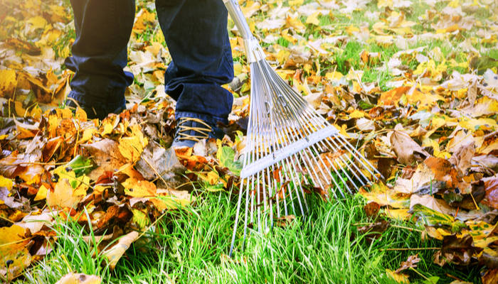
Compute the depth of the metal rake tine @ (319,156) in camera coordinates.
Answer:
Estimated at 1231 millimetres.
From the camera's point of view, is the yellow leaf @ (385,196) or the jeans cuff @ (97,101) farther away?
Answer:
The jeans cuff sits farther back.
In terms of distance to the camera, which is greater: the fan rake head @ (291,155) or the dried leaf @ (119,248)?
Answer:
My answer is the fan rake head.
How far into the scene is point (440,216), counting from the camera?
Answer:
Roughly 1025 millimetres.
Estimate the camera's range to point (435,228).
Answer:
It's 1007 millimetres away.
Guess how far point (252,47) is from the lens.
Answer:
Roughly 1321 millimetres from the viewpoint.
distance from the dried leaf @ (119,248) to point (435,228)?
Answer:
roughly 666 millimetres
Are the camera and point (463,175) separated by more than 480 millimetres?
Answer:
yes
